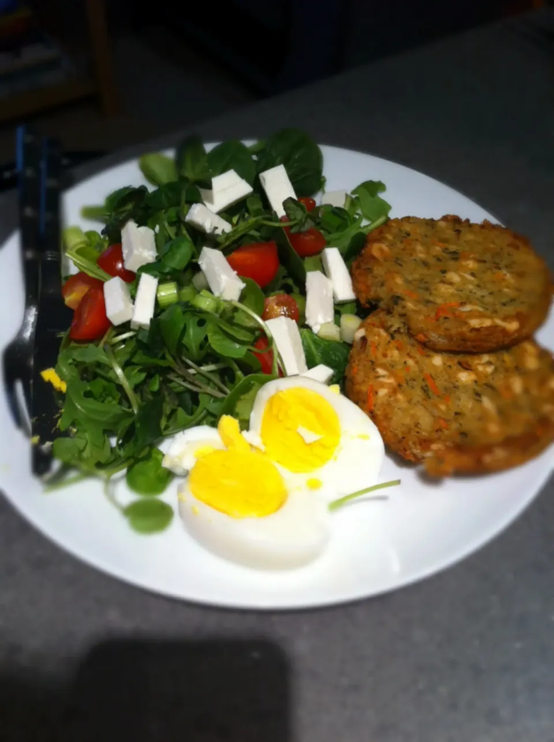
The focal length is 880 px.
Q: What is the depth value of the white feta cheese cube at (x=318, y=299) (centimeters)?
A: 44 centimeters.
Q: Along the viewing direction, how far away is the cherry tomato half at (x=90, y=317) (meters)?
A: 0.42 meters.
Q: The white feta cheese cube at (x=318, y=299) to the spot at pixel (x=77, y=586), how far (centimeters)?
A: 18 centimeters.
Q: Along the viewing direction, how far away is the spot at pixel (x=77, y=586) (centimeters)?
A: 39 centimeters.
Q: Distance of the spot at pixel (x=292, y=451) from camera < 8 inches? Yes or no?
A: No.
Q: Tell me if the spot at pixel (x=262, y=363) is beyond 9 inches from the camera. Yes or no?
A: Yes.
